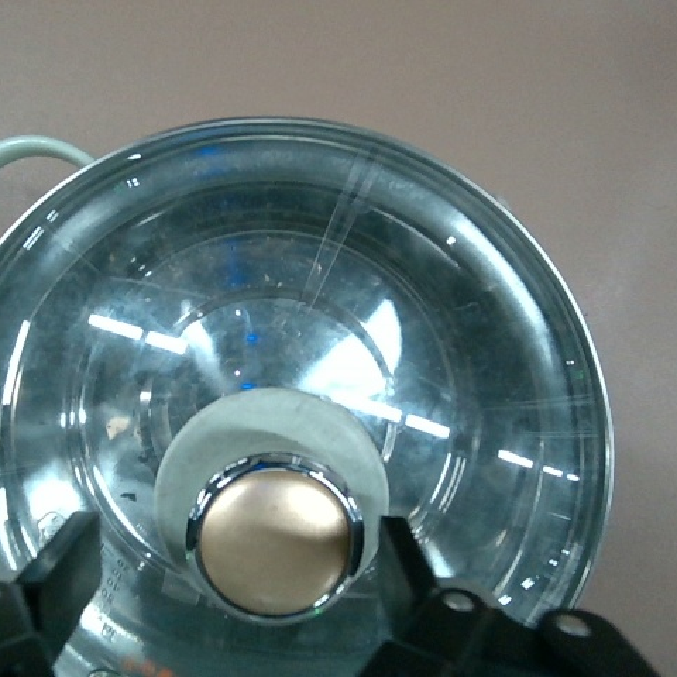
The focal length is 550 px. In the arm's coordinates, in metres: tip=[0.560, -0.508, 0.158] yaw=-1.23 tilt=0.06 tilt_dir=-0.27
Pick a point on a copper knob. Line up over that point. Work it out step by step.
Copper knob: pixel (277, 536)
Going straight down, the gripper lands at: (239, 551)
Gap right in the image ≈ 0.011 m
Gap up in the image ≈ 0.017 m
Image right, in the arm's axes = (cos(yaw), sin(yaw)) = (cos(-1.23), sin(-1.23)) = (0.334, -0.942)
Image up, in the arm's axes = (-sin(yaw), cos(yaw)) = (0.942, 0.334)
Move = gap right × image right + gap up × image up = 0.011 × (0.334, -0.942) + 0.017 × (0.942, 0.334) = (0.020, -0.005) m
Target = tip + move = (0.560, -0.508) + (0.020, -0.005) = (0.580, -0.513) m
Distance to move = √(0.020² + (-0.005)²) = 0.021 m
Lined up before moving (within 0.02 m)? 0.021 ≥ 0.02, so no
